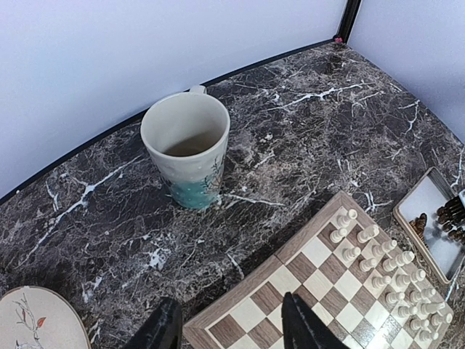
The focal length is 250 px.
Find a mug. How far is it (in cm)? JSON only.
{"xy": [184, 127], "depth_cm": 30.2}
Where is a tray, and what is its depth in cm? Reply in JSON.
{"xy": [431, 192], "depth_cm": 36.2}
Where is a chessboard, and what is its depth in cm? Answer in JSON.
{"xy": [310, 267], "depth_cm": 28.0}
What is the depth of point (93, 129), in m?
0.422
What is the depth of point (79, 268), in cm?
29.4
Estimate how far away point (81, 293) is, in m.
0.276
